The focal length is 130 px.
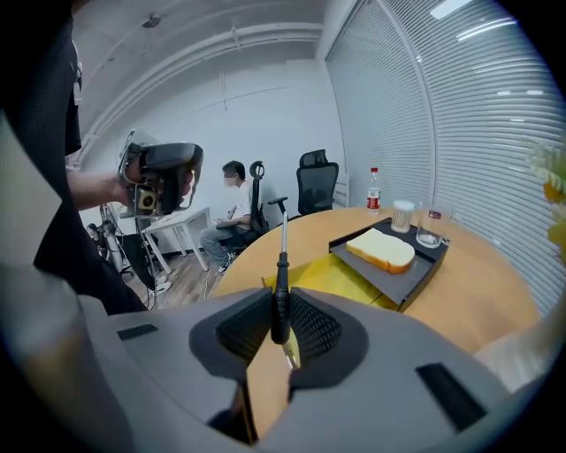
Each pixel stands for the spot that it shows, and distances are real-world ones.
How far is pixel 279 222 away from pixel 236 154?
112.0cm

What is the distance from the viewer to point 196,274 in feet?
5.066

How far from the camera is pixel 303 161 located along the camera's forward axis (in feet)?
4.654

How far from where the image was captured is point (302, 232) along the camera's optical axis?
571 millimetres

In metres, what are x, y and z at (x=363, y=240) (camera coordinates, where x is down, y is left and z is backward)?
(0.042, -0.192, -0.294)

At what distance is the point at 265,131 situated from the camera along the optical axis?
1510 mm

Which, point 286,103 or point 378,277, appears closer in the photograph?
point 378,277

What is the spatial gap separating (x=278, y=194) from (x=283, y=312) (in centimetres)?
176.3

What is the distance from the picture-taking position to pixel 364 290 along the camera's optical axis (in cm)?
24.8

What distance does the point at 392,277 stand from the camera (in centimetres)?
19.8

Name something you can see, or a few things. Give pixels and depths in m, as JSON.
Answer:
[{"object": "screwdriver", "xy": [280, 286], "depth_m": 0.108}]

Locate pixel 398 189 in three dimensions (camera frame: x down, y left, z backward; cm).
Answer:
(-24.6, -84.3, -79.6)

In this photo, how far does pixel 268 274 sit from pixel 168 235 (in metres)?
2.596

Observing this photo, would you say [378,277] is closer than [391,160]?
Yes

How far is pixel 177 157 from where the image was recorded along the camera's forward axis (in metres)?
0.131

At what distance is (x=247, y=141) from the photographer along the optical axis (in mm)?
1547

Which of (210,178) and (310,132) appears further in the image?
(210,178)

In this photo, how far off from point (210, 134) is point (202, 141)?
143 millimetres
